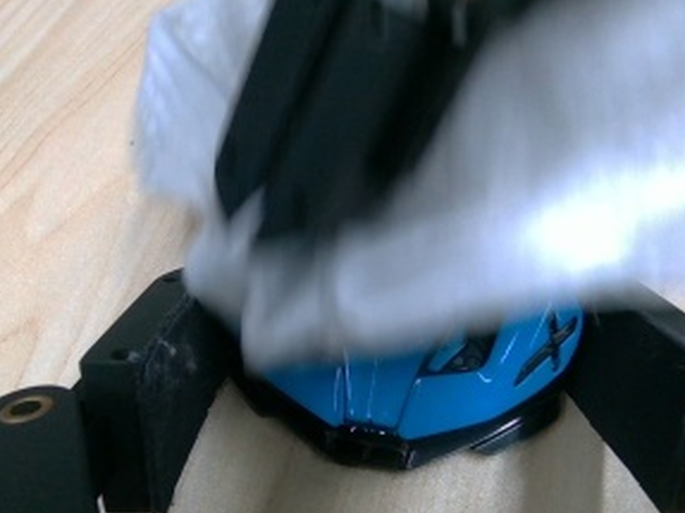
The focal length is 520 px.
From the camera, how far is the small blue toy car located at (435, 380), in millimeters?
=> 80 millimeters
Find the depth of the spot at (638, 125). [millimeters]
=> 69 millimeters
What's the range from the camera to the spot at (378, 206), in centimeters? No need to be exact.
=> 8 centimeters
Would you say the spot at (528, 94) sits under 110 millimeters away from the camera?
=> yep
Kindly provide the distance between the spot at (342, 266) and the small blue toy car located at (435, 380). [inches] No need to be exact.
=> 1 inch
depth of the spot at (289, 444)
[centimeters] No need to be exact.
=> 10 centimeters
